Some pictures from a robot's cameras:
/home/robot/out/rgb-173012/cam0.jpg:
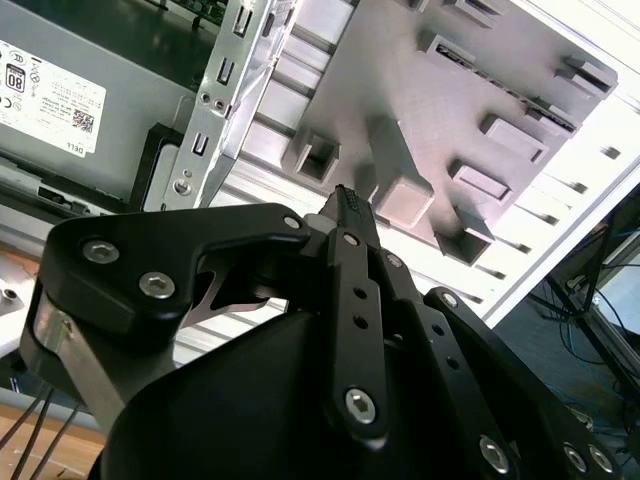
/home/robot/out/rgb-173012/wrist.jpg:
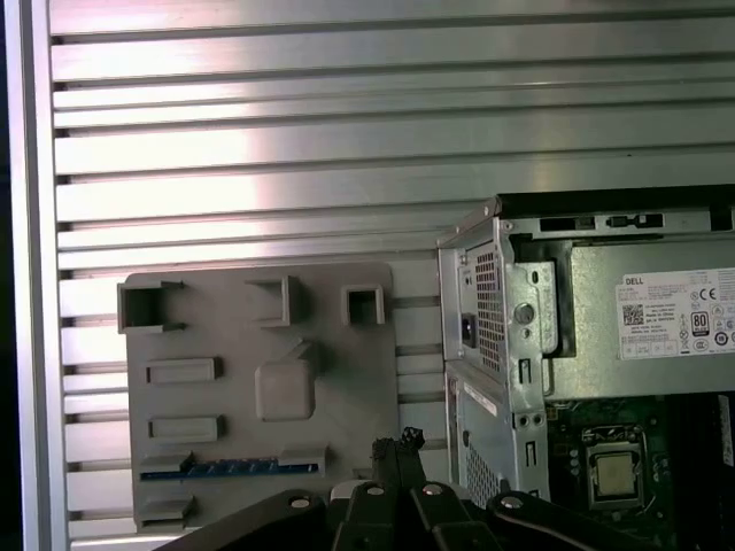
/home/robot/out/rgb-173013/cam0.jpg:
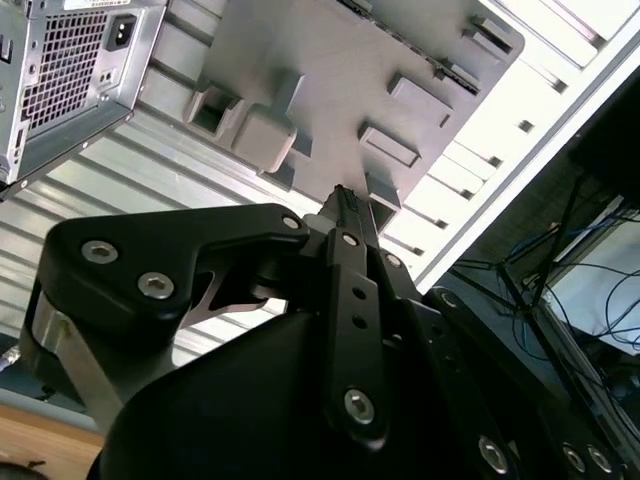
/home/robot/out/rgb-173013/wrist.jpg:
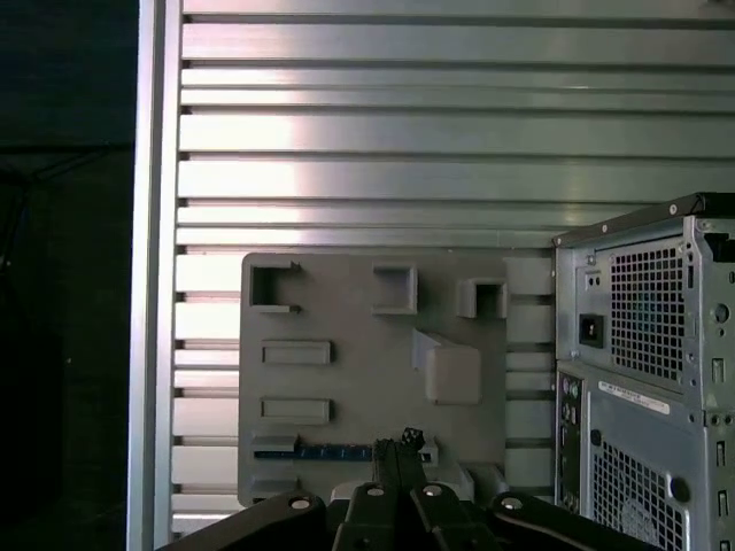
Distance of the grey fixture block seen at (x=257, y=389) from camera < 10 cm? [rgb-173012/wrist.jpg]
No.
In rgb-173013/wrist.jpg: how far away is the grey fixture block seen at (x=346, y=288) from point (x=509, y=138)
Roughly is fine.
19 cm.
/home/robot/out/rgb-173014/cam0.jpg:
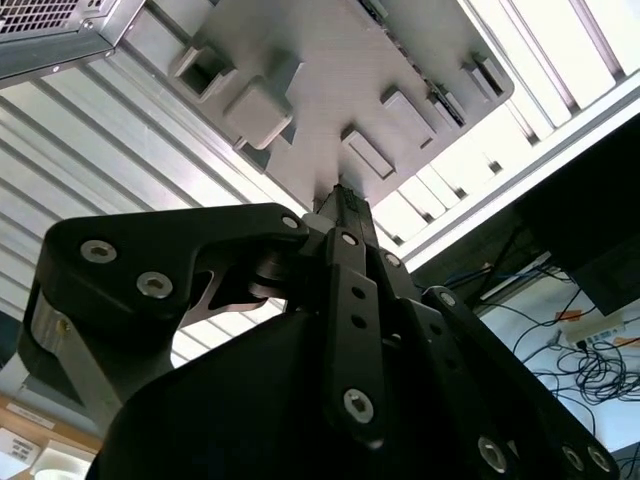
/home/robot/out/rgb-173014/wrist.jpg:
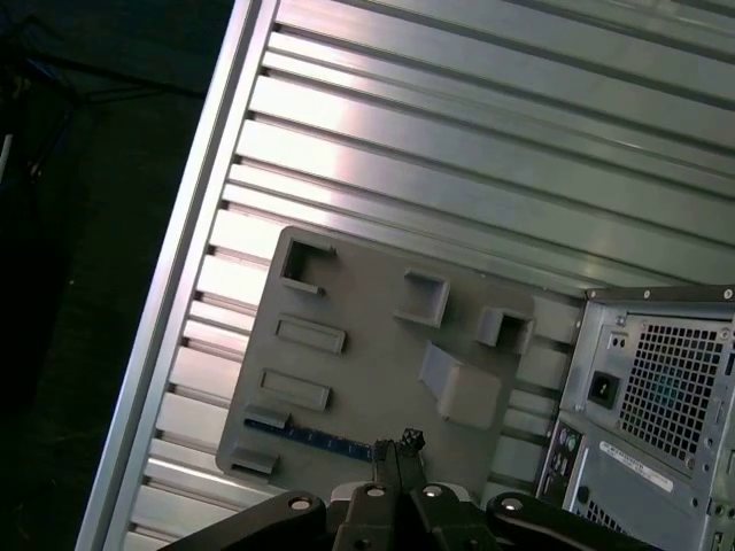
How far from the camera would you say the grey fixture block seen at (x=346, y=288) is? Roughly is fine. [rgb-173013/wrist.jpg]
37 cm.
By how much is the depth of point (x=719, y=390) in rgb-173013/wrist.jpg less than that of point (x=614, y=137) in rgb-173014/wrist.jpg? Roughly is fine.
17 cm.
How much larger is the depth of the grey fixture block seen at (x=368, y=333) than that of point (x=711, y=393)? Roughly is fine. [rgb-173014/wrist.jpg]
13 cm.
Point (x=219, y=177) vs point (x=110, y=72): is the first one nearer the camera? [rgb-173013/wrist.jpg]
Yes.
